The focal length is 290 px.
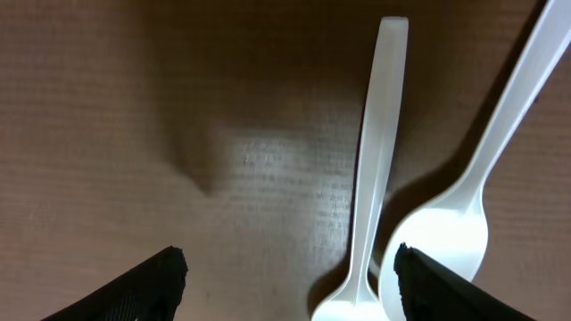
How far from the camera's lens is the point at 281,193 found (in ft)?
0.38

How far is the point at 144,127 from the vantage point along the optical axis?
0.10 metres

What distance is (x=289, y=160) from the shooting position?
107mm

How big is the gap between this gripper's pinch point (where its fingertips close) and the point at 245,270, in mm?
49

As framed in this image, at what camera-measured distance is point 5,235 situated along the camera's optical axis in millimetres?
135

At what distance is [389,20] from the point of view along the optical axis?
0.08 meters

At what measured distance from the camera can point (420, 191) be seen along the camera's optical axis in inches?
4.35

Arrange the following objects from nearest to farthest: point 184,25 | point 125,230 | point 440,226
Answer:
point 184,25 < point 440,226 < point 125,230

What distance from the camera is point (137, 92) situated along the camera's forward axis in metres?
0.10

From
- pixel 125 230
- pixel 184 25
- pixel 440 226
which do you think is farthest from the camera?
pixel 125 230

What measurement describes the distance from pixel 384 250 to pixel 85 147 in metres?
0.13

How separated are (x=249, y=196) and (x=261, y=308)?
0.07 m

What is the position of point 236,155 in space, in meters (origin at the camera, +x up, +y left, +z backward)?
(0.002, 0.019, -0.108)

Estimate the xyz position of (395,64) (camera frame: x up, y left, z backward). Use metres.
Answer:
(0.030, -0.033, -0.090)

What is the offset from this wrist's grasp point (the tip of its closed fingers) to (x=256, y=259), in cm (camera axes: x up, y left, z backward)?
(-1.2, 1.3, -3.7)

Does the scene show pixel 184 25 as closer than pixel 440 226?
Yes

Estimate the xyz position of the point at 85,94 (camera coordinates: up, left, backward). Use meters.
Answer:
(0.023, 0.071, -0.100)

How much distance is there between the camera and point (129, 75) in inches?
3.79

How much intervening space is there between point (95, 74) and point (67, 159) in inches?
1.55

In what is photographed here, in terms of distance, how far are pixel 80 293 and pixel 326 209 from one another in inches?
5.53

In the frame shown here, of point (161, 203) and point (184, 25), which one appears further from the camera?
point (161, 203)

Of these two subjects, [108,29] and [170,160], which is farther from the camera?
[170,160]

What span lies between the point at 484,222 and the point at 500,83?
5.1 cm

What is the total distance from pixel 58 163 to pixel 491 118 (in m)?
0.16

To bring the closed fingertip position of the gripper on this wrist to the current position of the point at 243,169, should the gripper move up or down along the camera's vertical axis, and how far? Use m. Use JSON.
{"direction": "up", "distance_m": 0.030}

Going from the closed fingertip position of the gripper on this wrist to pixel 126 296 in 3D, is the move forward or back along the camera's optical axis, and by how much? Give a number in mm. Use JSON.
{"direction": "back", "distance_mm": 32}

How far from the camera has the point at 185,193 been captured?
0.12m
